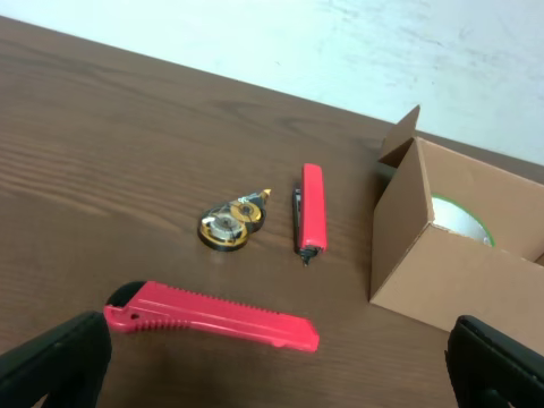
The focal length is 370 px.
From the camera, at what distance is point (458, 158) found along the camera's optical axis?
0.356 m

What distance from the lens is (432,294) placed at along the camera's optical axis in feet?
0.939

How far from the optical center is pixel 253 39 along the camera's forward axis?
0.550 meters

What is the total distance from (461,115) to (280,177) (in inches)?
15.33

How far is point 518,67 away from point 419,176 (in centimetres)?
41.7

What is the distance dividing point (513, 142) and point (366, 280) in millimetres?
499

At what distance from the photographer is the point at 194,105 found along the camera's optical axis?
489mm

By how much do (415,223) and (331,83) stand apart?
378 millimetres

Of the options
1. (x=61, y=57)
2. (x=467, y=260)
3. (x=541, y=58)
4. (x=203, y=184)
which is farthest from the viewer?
(x=541, y=58)

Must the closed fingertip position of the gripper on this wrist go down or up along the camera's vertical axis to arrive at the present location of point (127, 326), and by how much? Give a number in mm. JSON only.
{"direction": "down", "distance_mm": 44}

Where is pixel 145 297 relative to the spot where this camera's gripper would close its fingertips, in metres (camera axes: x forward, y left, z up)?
(0.151, 0.085, -0.028)

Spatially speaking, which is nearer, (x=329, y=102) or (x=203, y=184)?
(x=203, y=184)

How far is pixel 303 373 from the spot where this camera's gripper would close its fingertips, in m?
0.179

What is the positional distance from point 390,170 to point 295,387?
34.1cm

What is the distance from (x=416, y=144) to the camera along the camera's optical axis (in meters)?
0.346

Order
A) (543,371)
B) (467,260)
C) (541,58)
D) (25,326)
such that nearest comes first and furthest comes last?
(543,371) → (25,326) → (467,260) → (541,58)

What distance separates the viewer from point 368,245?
372 millimetres

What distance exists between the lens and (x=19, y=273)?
0.252 metres

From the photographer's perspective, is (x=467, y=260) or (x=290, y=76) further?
(x=290, y=76)

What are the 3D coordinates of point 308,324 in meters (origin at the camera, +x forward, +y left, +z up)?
(0.272, -0.027, -0.090)

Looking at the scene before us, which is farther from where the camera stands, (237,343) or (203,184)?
(203,184)

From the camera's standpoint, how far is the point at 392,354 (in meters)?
0.282

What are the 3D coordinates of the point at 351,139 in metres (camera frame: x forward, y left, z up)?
(0.539, -0.117, 0.094)

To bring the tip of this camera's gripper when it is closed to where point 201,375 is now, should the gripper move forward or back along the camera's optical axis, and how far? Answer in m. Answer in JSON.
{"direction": "forward", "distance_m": 0.138}

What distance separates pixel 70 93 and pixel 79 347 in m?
0.431

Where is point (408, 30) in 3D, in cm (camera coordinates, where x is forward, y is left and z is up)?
(53.4, -20.1, 25.5)

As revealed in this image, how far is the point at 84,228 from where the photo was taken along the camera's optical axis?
0.295 meters
